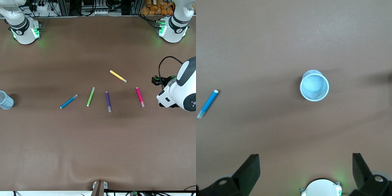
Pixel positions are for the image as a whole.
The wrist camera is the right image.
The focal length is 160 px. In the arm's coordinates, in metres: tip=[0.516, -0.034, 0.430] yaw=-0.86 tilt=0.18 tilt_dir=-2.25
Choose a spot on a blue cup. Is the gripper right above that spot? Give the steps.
Blue cup: pixel (314, 85)
Spot straight below the gripper: (308, 81)
Error right in the picture ≈ 0.020 m
Error up in the picture ≈ -0.015 m
Picture right, in the arm's axes = (cos(yaw), sin(yaw)) = (cos(-0.86), sin(-0.86)) = (0.652, -0.758)
Picture up, in the arm's axes = (-sin(yaw), cos(yaw)) = (0.758, 0.652)
Move = error right · picture right + error up · picture up = 0.020 · (0.652, -0.758) + (-0.015) · (0.758, 0.652) = (0.002, -0.025) m
New position = tip + move = (0.516, -0.034) + (0.002, -0.025) = (0.518, -0.059) m
Distance to move = √(0.002² + (-0.025)²) = 0.025 m
Lined up (within 0.02 m)? 0.025 ≥ 0.02, so no
